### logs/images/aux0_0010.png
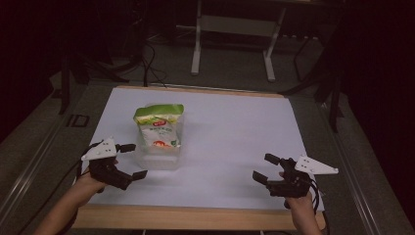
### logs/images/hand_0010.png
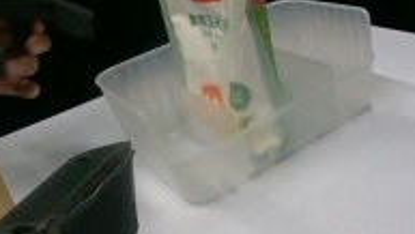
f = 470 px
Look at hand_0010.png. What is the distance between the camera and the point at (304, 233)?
0.323 metres
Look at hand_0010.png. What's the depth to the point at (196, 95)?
0.442 metres
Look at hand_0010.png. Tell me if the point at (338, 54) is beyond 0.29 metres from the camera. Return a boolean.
true
